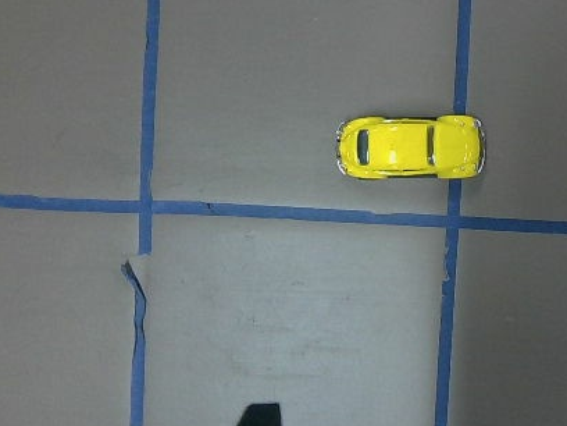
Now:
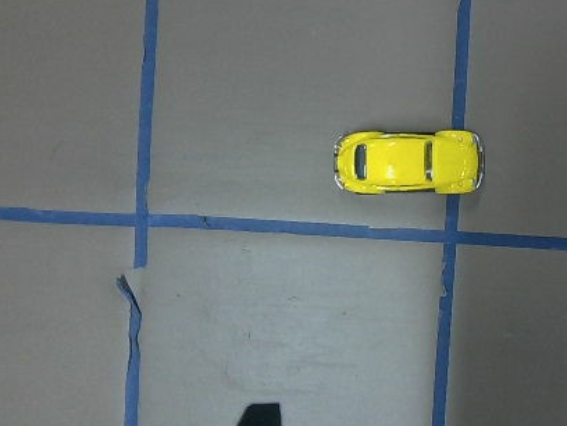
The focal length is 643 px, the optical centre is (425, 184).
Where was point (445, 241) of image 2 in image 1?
[447, 226]
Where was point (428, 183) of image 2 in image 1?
[430, 167]
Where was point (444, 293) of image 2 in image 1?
[446, 277]
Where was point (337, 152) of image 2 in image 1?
[339, 138]
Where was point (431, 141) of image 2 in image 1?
[433, 126]
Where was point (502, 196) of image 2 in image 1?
[504, 181]
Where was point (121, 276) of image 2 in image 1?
[126, 262]
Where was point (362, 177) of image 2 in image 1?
[364, 162]
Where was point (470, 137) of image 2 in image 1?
[472, 121]
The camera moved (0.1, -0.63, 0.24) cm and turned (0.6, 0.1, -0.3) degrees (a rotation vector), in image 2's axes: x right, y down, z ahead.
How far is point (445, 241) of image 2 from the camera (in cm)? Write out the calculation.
In image 1: (447, 226)
Lens distortion: small
With the camera's turn undone = (447, 226) rotated by (-0.6, -0.1, 0.3) degrees = (446, 233)
Shift in y = 233 - 241 = -8 px, too small to triangulate
Depth by eye: about 50.2 cm
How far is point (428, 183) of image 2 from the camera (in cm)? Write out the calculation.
In image 1: (430, 167)
Lens distortion: small
With the camera's turn undone = (430, 167) rotated by (-0.6, -0.1, 0.3) degrees = (429, 174)
Shift in y = 174 - 183 = -9 px, too small to triangulate
Depth by eye: about 47.0 cm
